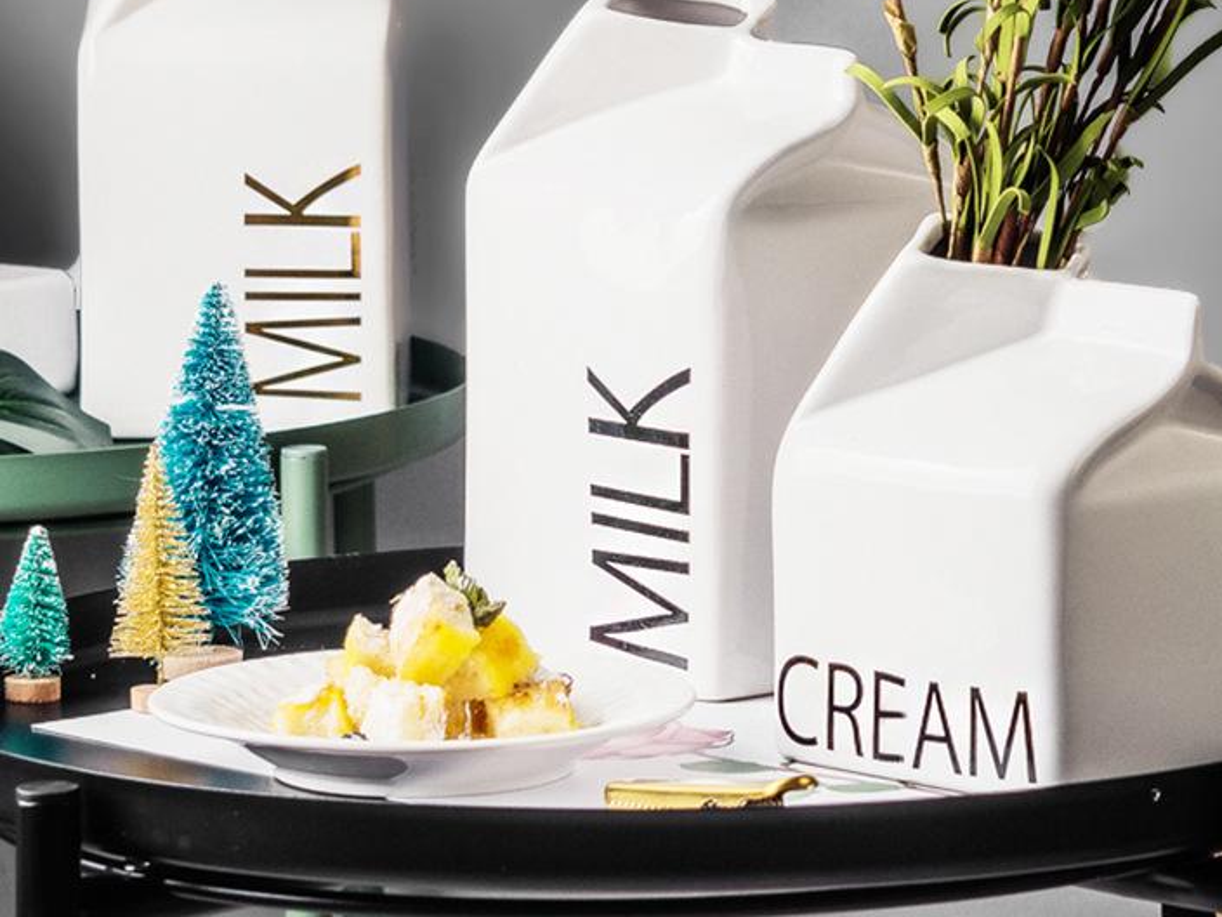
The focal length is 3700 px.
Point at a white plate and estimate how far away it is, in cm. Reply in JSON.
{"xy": [415, 766], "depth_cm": 95.6}
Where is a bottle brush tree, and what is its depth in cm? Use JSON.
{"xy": [226, 476], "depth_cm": 115.3}
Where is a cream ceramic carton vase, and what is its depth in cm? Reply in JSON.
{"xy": [663, 320], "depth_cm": 107.4}
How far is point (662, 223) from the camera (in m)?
1.077
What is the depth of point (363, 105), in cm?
147.4
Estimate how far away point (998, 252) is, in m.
1.038
